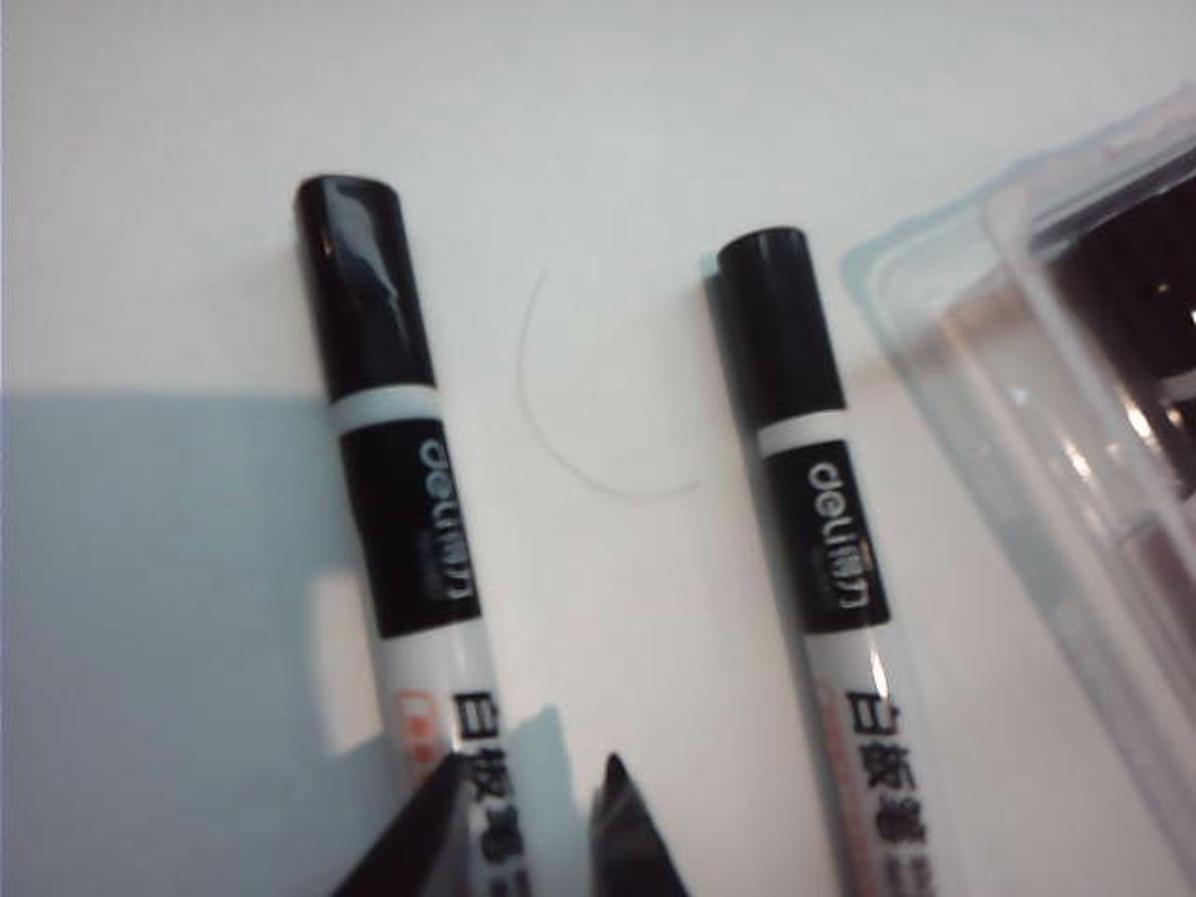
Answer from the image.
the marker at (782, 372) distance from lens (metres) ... 0.131
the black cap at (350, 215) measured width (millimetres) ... 13
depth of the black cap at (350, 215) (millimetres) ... 116
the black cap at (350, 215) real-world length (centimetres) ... 3.0
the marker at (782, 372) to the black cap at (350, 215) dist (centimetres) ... 6.7
